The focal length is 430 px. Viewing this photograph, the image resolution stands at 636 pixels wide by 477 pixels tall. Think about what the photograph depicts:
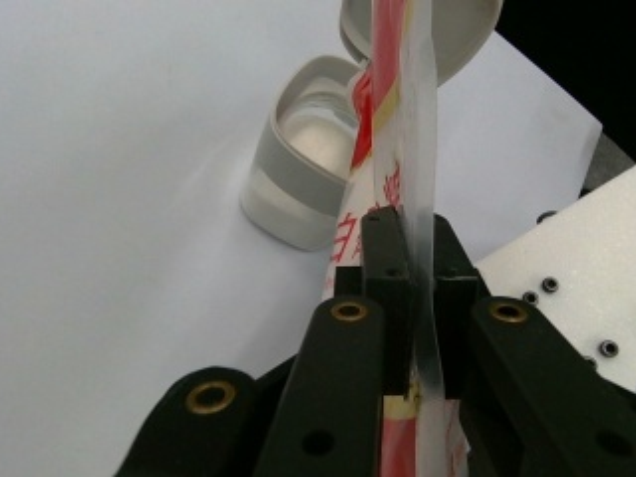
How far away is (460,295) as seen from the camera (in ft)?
0.265

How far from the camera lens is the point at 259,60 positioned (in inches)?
13.82

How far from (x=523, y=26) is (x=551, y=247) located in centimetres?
123.0

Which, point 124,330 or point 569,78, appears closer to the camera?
point 124,330

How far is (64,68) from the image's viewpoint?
0.302 m

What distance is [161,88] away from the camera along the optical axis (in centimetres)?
31.8

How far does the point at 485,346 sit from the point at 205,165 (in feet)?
0.893

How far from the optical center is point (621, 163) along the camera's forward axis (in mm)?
1380

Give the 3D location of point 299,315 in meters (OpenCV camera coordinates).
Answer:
(-0.012, 0.051, 0.290)

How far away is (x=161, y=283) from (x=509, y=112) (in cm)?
35.8

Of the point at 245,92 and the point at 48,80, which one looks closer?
the point at 48,80

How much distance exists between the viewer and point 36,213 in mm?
266

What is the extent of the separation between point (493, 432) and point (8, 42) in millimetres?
359

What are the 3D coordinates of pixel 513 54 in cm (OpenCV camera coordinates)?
(21.3, -20.0, 44.9)

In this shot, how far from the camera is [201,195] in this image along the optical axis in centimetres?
29.9

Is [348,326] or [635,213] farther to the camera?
[635,213]

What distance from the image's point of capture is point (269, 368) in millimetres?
274

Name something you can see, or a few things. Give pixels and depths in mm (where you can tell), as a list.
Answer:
- film (420, 128)
- container (299, 173): 220 mm
